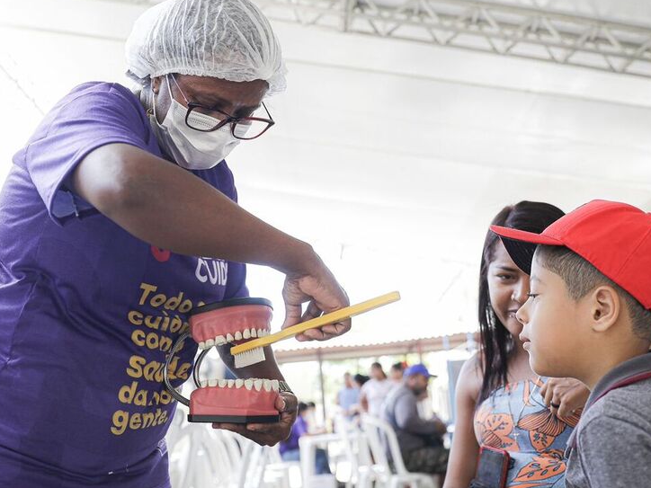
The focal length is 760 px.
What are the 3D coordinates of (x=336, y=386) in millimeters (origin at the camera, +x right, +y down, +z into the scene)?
(316, 3978, 20954)

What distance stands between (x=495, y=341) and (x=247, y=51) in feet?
3.11

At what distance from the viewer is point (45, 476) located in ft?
3.43

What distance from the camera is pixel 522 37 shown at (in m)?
6.09

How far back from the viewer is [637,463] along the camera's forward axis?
0.83m

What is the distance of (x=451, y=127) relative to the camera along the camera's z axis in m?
7.79

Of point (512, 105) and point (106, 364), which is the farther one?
point (512, 105)

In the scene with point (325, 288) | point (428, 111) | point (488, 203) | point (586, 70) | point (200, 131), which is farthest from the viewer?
point (488, 203)

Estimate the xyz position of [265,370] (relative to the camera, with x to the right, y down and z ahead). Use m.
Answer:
(-0.10, 0.22, 1.32)

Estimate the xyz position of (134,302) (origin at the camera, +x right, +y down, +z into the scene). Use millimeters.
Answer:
(-284, 87, 1133)

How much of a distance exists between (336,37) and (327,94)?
3.29ft

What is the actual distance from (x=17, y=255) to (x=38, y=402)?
0.21 metres

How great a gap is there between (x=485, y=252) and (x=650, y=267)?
857mm

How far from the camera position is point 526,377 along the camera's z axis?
1.69 m

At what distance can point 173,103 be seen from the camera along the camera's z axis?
49.1 inches

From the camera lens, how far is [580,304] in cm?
101

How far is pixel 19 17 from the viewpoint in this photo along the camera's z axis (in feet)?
23.1

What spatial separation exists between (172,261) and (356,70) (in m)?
6.11

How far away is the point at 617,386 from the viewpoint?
93 cm

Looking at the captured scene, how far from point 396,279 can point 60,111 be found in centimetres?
1481

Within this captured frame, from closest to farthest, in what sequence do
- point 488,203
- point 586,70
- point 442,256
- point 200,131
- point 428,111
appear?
point 200,131 < point 586,70 < point 428,111 < point 488,203 < point 442,256

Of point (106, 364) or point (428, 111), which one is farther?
point (428, 111)

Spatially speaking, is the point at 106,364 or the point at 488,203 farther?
the point at 488,203
